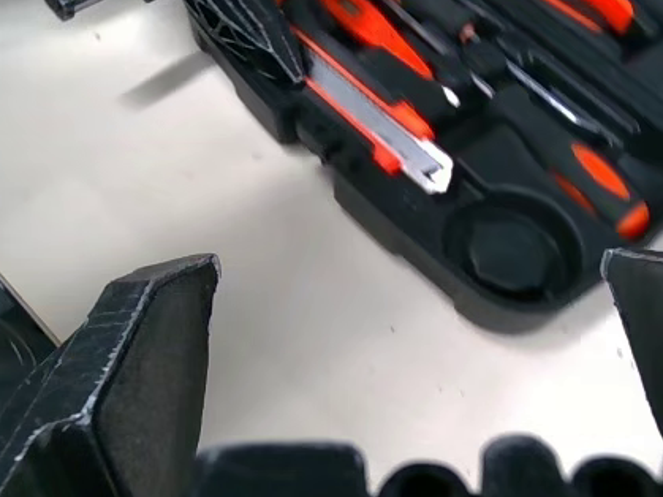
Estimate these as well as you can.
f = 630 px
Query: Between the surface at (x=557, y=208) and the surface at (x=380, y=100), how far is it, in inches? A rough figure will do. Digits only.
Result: 4
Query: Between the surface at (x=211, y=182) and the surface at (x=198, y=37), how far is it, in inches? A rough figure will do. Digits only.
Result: 4
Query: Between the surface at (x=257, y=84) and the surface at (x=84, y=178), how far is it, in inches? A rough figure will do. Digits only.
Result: 3
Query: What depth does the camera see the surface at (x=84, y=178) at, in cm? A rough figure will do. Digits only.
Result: 29
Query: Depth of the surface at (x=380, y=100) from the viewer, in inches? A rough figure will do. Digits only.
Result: 11
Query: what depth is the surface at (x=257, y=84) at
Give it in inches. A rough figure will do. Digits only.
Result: 11
